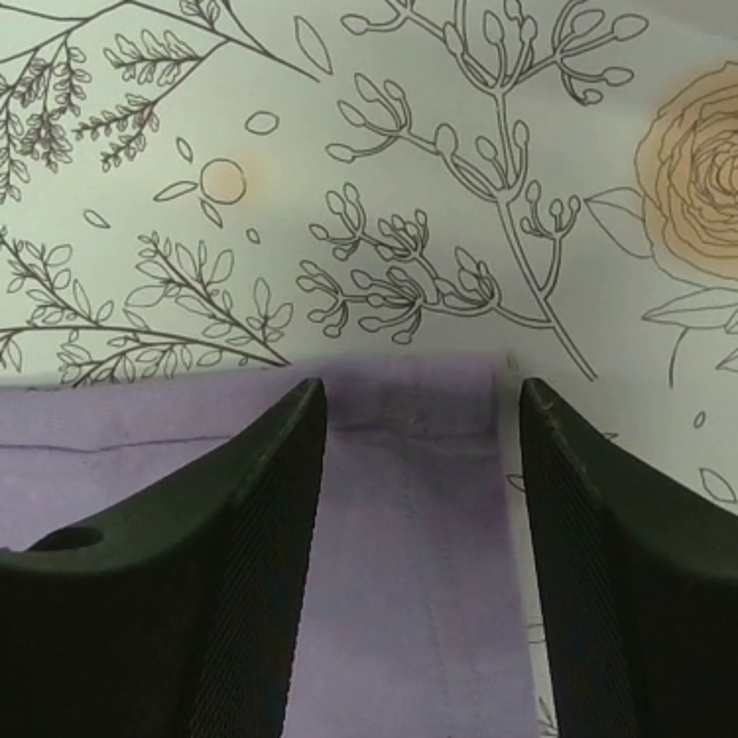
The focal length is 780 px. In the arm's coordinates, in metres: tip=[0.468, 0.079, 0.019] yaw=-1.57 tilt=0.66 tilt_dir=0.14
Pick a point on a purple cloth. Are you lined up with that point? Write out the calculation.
Purple cloth: at (412, 652)
Going straight down, the gripper lands at: (423, 386)
Offset right in the picture ≈ -0.002 m
Offset up in the picture ≈ -0.062 m
Picture right, in the arm's axes = (cos(yaw), sin(yaw)) = (cos(-1.57), sin(-1.57)) = (0.001, -1.000)
Picture up, in the arm's axes = (-sin(yaw), cos(yaw)) = (1.000, 0.001)
Move = offset right × picture right + offset up × picture up = -0.002 × (0.001, -1.000) + (-0.062) × (1.000, 0.001) = (-0.062, 0.002) m
Goal = tip + move = (0.468, 0.079) + (-0.062, 0.002) = (0.406, 0.081) m
Length of the move = √((-0.062)² + 0.002²) = 0.062 m
Lined up (within 0.02 m)? 0.062 ≥ 0.02, so no
